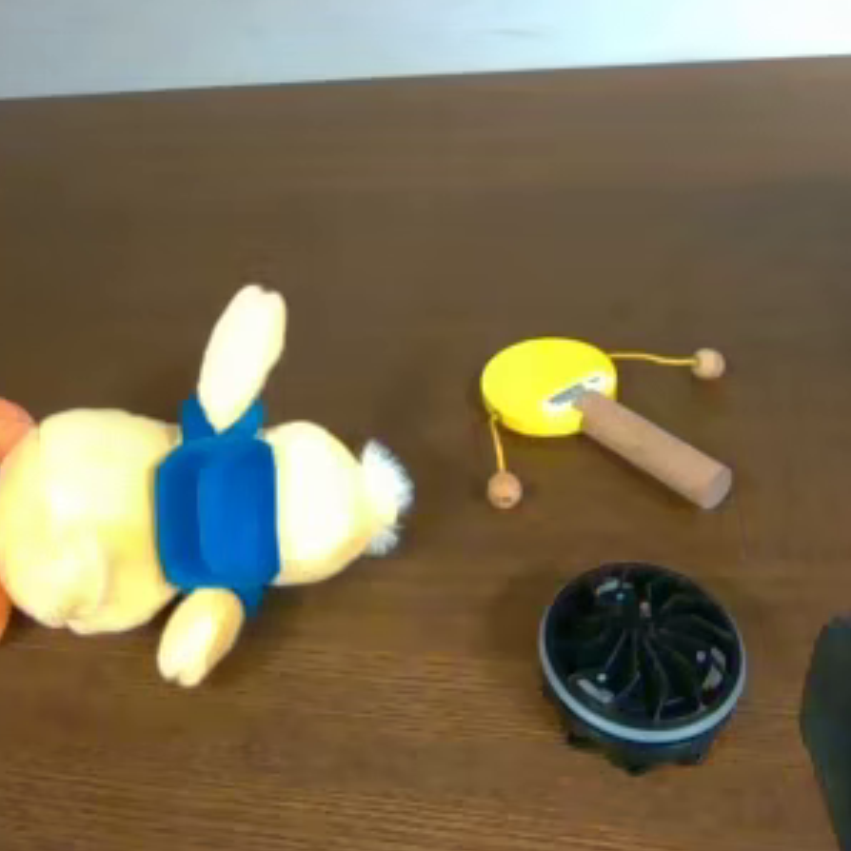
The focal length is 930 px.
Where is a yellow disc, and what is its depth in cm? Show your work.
Location: (538, 369)
Opposite edges: (481, 386), (615, 386)
Size in pixels = 615 - 481 = 134 px
Actual size ≈ 4.9 cm
Distance = focal length × actual size / size in pixels = 930 × 4.9 / 134 = 34.0 cm
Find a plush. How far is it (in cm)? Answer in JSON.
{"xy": [152, 512], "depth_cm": 26.4}
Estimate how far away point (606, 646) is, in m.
0.240
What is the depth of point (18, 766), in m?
0.259
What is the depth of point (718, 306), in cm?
38.5
